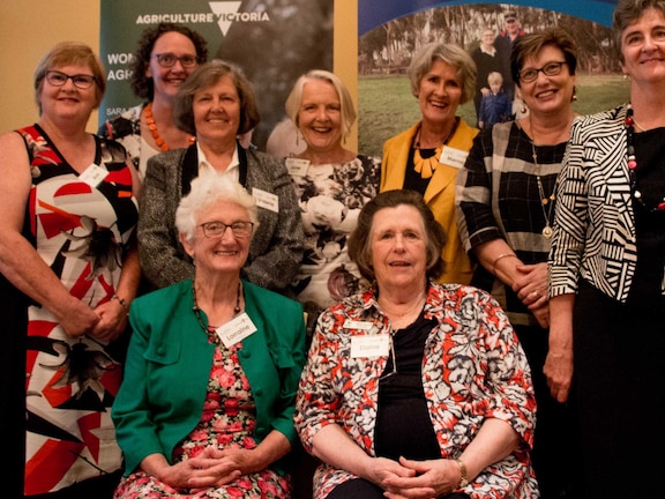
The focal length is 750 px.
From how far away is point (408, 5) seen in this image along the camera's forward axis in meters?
4.07

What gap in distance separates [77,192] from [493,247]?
148 cm

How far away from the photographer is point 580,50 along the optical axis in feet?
13.2

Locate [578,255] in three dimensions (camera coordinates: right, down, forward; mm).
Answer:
(746, 19, 2218)

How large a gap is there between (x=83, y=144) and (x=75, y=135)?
43 mm

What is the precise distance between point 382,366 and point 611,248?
30.1 inches

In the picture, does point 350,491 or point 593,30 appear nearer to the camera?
point 350,491

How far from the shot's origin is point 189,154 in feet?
9.64

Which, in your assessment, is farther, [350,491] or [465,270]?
[465,270]

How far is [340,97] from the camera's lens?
324 cm

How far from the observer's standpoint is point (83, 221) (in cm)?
273

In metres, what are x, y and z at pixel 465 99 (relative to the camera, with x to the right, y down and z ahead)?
(0.58, -0.65, 3.20)

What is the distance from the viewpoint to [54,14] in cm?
441

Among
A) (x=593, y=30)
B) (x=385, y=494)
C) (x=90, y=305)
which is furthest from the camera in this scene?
(x=593, y=30)

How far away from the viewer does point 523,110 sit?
3.89 metres

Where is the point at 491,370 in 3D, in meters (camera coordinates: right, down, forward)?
(0.49, 0.37, 2.28)

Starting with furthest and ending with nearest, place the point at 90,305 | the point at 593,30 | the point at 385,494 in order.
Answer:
the point at 593,30 > the point at 90,305 > the point at 385,494

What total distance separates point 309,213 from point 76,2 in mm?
2303

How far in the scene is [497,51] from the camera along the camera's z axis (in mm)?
3972

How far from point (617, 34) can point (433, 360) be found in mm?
1136

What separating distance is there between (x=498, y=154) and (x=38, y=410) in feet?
6.08

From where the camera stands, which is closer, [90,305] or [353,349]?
[353,349]

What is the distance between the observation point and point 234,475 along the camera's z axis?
2.25m
